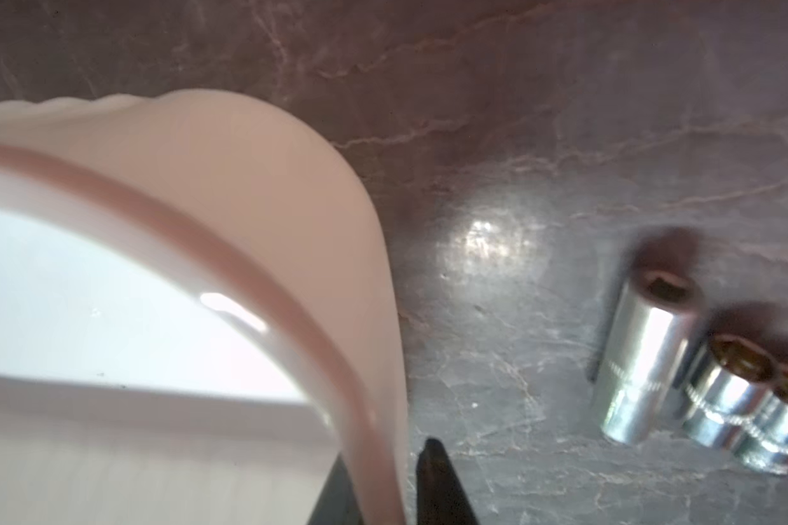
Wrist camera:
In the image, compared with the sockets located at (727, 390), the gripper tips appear lower.
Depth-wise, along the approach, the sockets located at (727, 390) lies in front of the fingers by 1.9 cm.
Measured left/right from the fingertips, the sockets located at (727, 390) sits 8.7 cm right.
